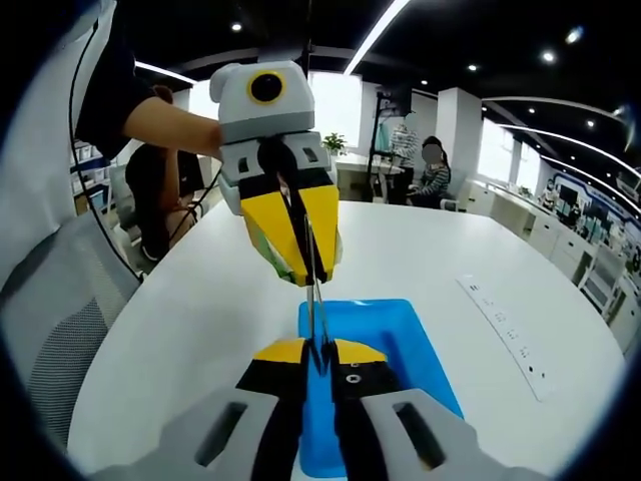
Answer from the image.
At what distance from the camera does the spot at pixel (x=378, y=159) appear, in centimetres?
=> Roughly 208.9 centimetres.
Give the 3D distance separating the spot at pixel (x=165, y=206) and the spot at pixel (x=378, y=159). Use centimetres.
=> Roughly 201.6 centimetres.
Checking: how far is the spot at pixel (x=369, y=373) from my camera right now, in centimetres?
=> Roughly 7.2 centimetres.
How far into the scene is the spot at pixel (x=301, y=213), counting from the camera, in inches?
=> Roughly 4.0 inches.
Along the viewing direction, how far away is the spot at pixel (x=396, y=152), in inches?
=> Roughly 64.2 inches.
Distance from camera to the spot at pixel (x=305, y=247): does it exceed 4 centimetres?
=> Yes.
